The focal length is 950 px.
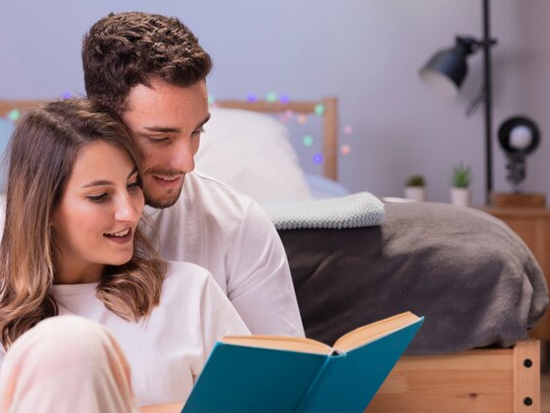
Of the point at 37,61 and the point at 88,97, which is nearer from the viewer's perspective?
the point at 88,97

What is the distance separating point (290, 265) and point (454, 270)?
34 centimetres

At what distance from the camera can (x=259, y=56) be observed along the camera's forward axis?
3.62 metres

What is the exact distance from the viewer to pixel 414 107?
3.73m

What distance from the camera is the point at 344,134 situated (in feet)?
12.1

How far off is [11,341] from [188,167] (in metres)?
0.36

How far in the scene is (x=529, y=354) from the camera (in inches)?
75.3

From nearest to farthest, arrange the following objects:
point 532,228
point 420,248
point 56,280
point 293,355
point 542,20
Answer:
point 293,355
point 56,280
point 420,248
point 532,228
point 542,20

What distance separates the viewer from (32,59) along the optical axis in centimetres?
349

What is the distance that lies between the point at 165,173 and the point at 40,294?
0.89 ft

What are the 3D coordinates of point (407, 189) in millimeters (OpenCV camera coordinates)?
(497, -63, 3581)

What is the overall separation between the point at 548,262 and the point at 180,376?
2041 mm

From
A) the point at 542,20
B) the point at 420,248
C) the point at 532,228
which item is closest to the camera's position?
the point at 420,248

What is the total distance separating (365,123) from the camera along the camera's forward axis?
12.2 ft

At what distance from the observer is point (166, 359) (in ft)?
4.32

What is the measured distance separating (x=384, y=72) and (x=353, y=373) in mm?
2614

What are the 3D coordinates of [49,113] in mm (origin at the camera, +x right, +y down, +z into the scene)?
(-333, -137, 1407)

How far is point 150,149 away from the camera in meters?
1.45

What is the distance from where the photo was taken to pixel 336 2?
3.65m

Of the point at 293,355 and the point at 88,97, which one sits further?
the point at 88,97

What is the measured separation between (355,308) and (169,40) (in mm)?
699

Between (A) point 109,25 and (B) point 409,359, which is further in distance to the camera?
(B) point 409,359

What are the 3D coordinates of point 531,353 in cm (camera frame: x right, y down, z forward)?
(51, 29, 191)
